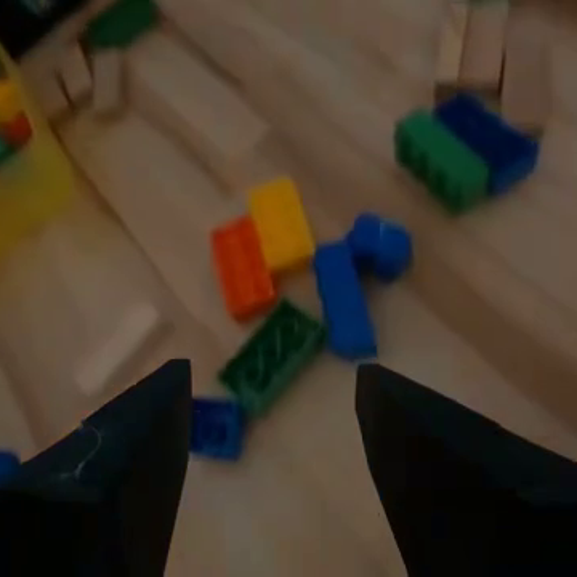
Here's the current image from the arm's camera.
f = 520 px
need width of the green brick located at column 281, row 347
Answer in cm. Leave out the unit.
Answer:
3
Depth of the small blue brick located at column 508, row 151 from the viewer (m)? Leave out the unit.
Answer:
0.30
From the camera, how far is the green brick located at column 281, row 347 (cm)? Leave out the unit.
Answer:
30
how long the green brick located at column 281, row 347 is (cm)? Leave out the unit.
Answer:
6
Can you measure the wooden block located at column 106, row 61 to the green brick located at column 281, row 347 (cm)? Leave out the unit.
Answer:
34
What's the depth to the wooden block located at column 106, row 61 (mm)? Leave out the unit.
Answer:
482
